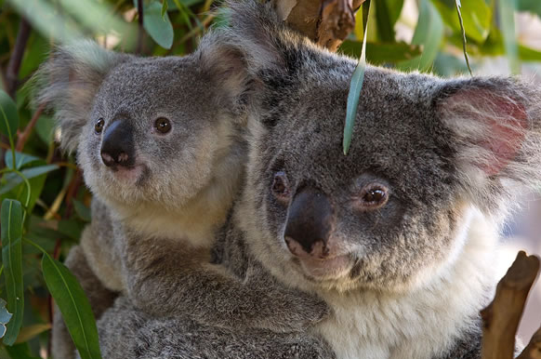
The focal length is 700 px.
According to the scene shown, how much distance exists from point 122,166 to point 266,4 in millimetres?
700

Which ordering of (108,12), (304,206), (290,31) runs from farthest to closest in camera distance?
(108,12)
(290,31)
(304,206)

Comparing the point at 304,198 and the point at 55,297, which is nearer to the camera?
the point at 304,198

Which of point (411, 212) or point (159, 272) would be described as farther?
point (159, 272)

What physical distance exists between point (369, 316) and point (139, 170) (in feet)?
2.86

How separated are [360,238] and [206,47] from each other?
0.92 metres

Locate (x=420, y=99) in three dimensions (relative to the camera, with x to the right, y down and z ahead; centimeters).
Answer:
(43, -23, 201)

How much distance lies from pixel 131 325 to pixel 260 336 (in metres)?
0.50

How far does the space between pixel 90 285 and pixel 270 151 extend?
1368 millimetres

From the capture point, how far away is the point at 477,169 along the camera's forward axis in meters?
2.02

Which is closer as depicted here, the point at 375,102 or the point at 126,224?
the point at 375,102

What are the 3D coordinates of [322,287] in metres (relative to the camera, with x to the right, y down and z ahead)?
(0.15, 0.32, 2.10)

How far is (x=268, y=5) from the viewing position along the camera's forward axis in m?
2.26

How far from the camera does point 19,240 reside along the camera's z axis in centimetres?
226

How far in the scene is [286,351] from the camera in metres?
2.15

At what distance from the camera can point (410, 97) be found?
2.03 metres

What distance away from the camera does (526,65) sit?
12.8ft

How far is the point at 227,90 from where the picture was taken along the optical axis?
246 cm

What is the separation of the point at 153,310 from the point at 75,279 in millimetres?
295

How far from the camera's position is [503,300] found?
1638 millimetres

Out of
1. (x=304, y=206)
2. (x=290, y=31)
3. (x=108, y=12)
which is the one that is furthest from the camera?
(x=108, y=12)

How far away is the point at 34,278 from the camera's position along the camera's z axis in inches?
118

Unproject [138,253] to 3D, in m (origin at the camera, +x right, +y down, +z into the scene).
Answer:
(-0.47, 0.26, 2.47)
